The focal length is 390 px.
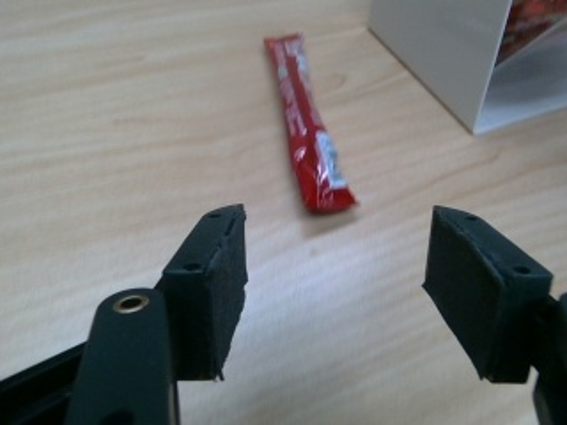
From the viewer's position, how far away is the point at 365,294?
0.514 feet

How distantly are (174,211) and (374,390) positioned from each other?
4.47 inches

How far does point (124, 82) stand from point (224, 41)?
0.074 metres

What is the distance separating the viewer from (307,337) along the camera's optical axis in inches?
5.74

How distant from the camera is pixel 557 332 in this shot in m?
0.062

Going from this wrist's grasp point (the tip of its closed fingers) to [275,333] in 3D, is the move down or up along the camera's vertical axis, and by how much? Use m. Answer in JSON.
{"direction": "down", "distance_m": 0.039}

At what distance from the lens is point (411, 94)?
23.8cm

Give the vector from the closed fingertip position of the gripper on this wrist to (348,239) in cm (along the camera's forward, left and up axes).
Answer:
(5.9, -1.5, -0.5)

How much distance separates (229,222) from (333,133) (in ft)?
0.448

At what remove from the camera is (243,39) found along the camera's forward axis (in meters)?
0.269

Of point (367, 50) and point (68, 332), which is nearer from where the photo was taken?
point (68, 332)

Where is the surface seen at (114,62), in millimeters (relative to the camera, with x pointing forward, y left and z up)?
(248, 107, 95)

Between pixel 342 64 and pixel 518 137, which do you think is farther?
pixel 342 64

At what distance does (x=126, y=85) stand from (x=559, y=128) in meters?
0.260

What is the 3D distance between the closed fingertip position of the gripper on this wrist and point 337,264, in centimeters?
5.4

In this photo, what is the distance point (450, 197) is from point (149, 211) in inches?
5.72

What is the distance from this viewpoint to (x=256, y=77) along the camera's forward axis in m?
0.244

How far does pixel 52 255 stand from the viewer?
0.539 feet

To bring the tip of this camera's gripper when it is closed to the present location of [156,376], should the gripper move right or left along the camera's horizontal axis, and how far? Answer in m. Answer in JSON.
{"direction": "left", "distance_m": 0.032}

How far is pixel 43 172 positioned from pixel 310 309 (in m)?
0.146

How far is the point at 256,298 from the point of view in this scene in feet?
0.508

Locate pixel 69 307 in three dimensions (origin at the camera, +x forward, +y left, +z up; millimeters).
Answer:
(151, 82, -37)

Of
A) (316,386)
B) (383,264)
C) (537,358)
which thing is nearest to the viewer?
(537,358)

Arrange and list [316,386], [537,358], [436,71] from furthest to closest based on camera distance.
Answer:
[436,71] → [316,386] → [537,358]

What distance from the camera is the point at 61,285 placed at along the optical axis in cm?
15.7

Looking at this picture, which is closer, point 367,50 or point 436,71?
point 436,71

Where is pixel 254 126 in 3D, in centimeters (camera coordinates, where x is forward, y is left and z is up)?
(21.6, 1.6, 4.8)
